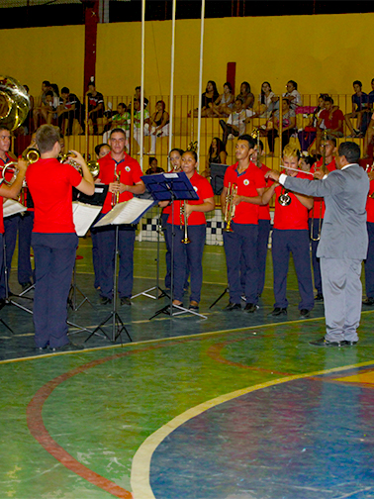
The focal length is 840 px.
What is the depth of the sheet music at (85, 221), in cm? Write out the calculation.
Opposite edges: (80, 202), (80, 236)
Actual span: about 33.2 cm
Span in the image = 236 - 202 = 34 px
Depth = focal length * actual span / span in the image = 840 * 33.2 / 34 = 820.2 cm
